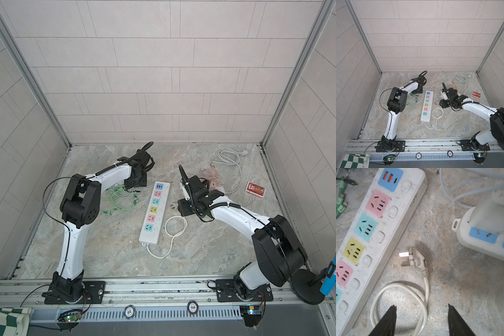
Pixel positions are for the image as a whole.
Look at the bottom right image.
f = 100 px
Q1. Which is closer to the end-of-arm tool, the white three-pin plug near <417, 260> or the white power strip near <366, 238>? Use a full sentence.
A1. The fingertips lie closer to one of the white three-pin plug near <417, 260> and the white power strip near <366, 238>: the white three-pin plug.

